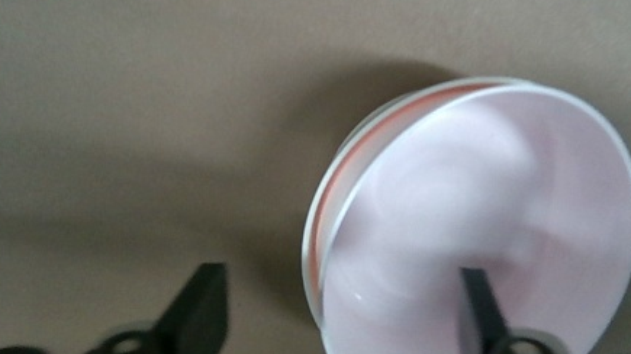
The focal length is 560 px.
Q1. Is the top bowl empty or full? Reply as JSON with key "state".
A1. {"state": "empty"}

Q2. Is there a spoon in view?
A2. No, there's no spoon.

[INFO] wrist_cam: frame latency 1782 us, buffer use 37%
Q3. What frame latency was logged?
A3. The logged frame latency was 1782 us.

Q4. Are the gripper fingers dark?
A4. Yes, they look black.

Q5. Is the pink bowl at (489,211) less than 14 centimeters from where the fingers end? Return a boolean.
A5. true

